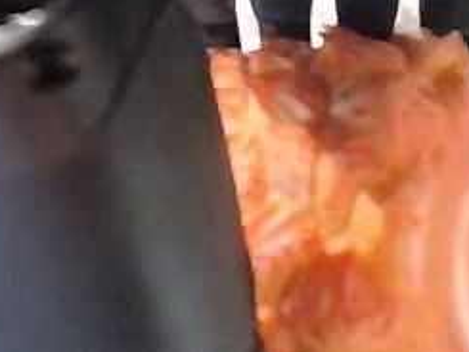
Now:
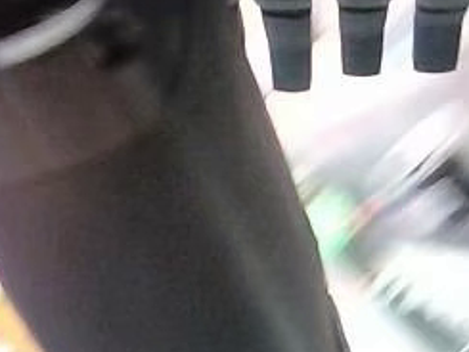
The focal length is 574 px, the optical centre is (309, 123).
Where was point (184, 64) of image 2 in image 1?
on the gripper
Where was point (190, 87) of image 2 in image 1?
on the gripper
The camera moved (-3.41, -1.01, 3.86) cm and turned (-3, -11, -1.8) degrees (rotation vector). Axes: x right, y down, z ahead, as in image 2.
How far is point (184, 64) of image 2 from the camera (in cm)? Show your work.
In image 1: it moves with the camera, so can't triangulate
Depth ≈ 6.4 cm
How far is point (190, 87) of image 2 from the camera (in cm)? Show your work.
In image 1: it moves with the camera, so can't triangulate
Depth ≈ 6.5 cm
